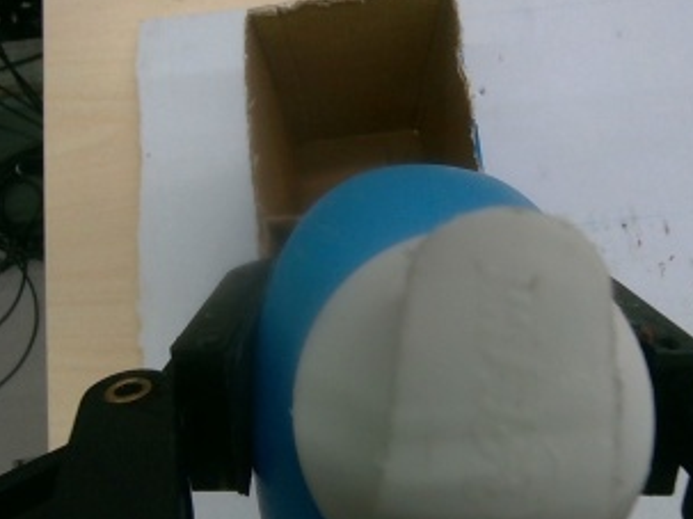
(1) What distance separates point (309, 200) from the camera? [centimeters]
Solution: 38.0 cm.
(2) Where along the depth axis is point (177, 72), counting from the camera? [centimeters]
Solution: 41.5 cm.
(3) Camera distance of point (682, 179)? [centimeters]
Solution: 36.8 cm.
(4) Point (115, 120) is less than 20 cm from camera, true? Write 1 for yes and 0 for no.
Solution: 0
(5) What's the depth to point (657, 193)? [centimeters]
Solution: 36.7 cm.
